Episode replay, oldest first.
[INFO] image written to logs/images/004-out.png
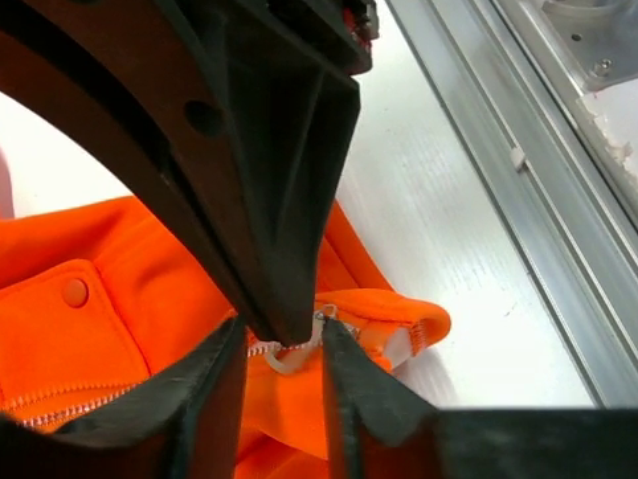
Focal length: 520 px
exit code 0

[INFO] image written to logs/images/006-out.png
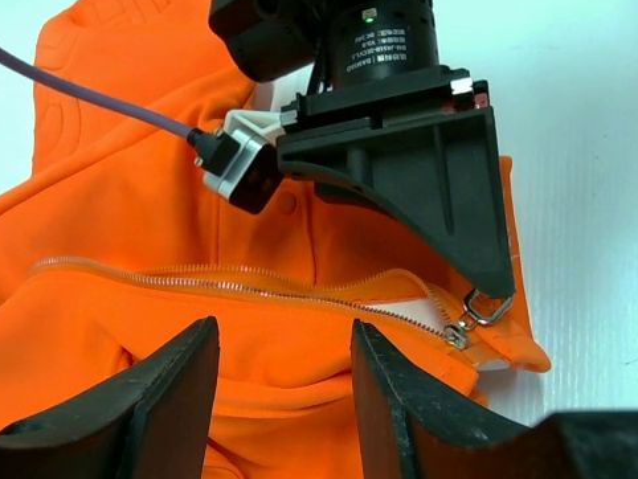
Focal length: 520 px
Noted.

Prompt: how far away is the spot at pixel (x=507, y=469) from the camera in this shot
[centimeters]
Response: roughly 4.4cm

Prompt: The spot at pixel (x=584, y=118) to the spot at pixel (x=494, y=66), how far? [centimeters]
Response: roughly 7.4cm

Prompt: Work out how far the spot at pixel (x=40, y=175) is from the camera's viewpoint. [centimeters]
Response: roughly 39.1cm

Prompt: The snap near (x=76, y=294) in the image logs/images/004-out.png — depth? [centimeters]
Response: roughly 26.8cm

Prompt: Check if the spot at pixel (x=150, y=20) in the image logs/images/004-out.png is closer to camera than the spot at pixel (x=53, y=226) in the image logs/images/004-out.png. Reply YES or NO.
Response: YES

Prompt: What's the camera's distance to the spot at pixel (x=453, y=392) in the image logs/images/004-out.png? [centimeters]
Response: roughly 26.1cm

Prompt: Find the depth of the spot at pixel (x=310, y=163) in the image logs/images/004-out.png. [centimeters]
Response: roughly 14.9cm

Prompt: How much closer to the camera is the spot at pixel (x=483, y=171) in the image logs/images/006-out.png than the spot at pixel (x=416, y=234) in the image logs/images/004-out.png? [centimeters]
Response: 8.7cm

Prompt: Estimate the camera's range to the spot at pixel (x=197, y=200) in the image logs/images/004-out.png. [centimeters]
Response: roughly 12.8cm

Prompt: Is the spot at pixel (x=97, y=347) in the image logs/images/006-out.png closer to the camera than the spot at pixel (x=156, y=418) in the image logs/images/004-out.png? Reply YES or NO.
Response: NO

